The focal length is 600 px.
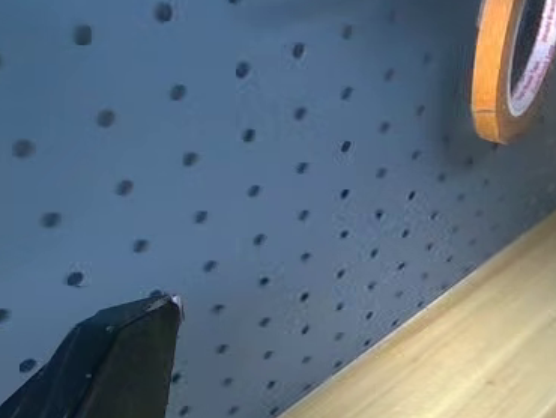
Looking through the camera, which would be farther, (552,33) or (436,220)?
(436,220)

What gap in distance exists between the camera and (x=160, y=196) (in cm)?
20.6

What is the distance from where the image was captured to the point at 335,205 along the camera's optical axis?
0.269 meters

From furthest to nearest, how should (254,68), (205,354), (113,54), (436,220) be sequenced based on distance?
(436,220), (205,354), (254,68), (113,54)

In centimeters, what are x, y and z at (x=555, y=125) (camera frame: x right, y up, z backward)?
(18.1, 5.5, -37.7)

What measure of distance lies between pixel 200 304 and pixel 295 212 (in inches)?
2.15

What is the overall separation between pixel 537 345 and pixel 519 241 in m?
0.095

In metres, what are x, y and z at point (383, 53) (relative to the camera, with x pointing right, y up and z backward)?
(0.043, 0.062, -0.242)

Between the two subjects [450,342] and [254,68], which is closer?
[254,68]

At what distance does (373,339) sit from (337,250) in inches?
3.52

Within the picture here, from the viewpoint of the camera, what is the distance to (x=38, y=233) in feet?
0.603

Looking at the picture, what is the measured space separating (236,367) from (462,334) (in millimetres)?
155

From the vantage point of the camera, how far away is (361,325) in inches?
13.01

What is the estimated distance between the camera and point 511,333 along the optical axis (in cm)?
35.4

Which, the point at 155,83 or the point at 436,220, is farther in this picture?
the point at 436,220

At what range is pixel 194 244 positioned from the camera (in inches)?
8.91

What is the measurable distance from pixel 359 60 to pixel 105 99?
10.3cm

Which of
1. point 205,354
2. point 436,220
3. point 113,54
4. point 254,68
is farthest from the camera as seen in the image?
point 436,220

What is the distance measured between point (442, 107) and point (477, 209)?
0.325 feet

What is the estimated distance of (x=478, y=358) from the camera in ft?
1.115

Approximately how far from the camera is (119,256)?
20.6 centimetres

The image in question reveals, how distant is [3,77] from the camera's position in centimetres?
15.8

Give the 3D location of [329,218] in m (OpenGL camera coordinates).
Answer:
(0.024, -0.005, -0.270)
